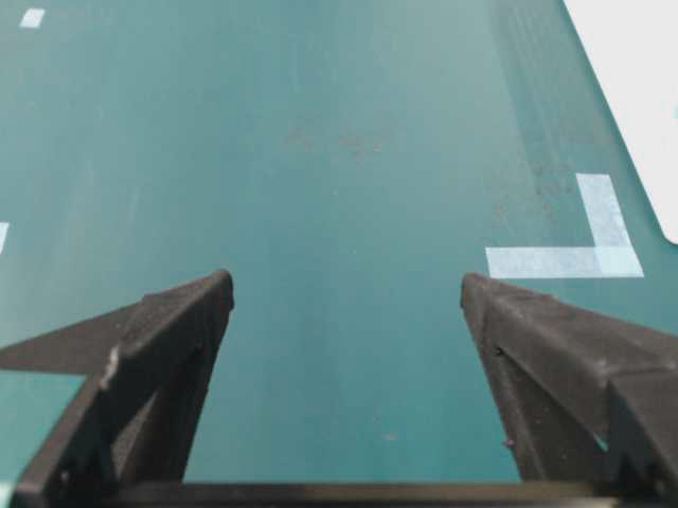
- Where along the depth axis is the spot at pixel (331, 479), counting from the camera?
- Around 25.5 cm.
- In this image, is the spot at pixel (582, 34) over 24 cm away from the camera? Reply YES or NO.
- YES.
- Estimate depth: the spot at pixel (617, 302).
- Around 31.3 cm.
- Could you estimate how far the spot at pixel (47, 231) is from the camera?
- Around 31.1 cm.
